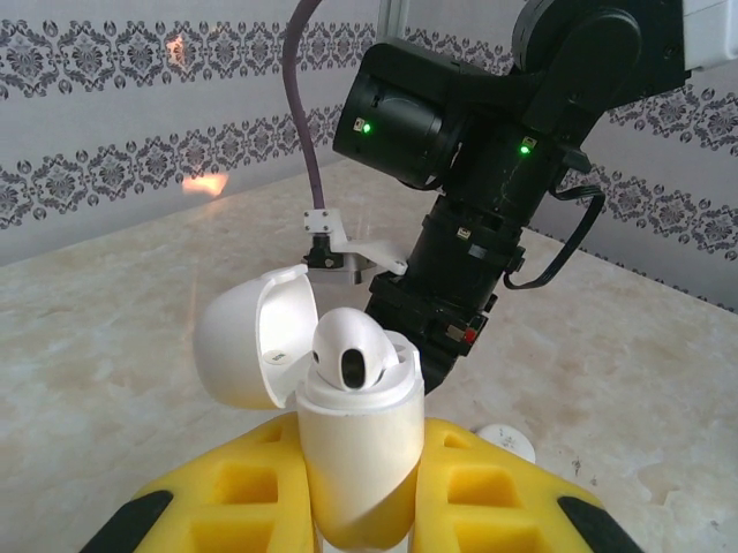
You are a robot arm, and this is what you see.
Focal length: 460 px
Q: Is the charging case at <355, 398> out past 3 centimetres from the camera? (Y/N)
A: Y
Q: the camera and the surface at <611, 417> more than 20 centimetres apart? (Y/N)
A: Y
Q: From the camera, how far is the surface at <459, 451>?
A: 7.5 centimetres
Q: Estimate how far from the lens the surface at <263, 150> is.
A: 73.4 centimetres
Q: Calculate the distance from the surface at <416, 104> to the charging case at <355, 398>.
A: 20.8 centimetres
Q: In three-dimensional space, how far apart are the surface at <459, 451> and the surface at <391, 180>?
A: 78.1 centimetres
